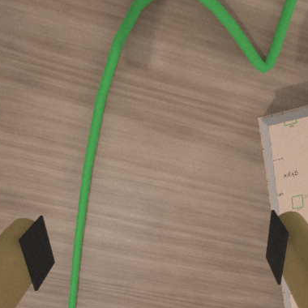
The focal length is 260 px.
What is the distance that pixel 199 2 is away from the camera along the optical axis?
15.3cm

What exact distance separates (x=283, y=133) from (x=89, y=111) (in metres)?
0.126

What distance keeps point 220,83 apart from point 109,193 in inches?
4.49

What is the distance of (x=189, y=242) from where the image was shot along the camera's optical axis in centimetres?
21.3

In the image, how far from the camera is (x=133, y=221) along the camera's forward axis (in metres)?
0.210

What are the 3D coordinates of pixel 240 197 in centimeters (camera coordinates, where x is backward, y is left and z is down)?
(-19.4, -6.8, 3.4)

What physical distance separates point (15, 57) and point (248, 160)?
167mm

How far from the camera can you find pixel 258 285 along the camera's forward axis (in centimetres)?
22.5

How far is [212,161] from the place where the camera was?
0.186 metres

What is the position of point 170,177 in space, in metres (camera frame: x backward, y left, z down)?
(-0.194, -0.013, 0.018)

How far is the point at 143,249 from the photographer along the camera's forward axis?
220 millimetres

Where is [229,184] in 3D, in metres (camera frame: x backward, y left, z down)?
(-0.191, -0.057, 0.023)

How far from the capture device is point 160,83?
0.560 ft

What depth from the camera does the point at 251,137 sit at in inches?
6.97

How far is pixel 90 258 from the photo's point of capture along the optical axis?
22.7 centimetres
